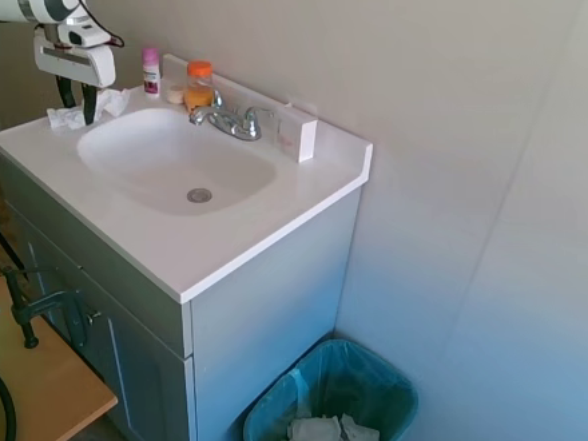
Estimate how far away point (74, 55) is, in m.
1.02
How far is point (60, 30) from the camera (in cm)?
97.3
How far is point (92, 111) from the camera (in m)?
1.09
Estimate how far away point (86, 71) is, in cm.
101.4
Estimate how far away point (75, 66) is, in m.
1.03
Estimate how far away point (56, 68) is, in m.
1.06
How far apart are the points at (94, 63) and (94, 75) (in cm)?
2.9
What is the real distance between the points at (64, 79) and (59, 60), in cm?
4.5
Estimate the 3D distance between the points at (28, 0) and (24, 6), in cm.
1.3
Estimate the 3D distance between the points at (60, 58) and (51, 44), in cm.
3.2
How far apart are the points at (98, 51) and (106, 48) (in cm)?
2.1
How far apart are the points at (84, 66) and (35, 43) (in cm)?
14.5
